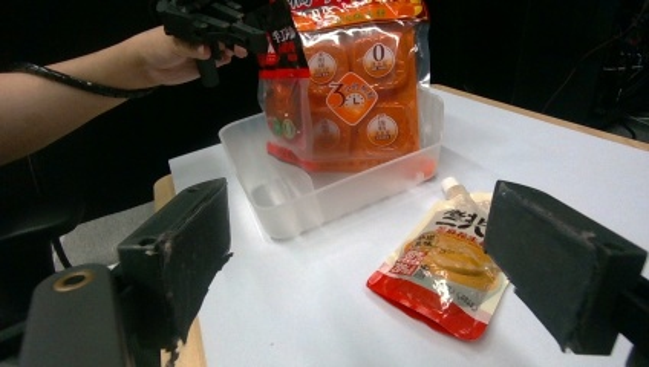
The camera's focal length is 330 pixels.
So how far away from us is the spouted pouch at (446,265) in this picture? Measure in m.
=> ~0.264 m
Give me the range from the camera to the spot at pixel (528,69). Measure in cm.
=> ~140.6 cm
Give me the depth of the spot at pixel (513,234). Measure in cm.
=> ~8.2 cm
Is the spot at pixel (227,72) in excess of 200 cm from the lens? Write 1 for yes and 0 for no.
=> 0
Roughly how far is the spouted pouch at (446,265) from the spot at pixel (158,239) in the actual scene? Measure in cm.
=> ~24.4 cm
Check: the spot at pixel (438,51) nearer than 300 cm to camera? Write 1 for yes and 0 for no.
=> 1
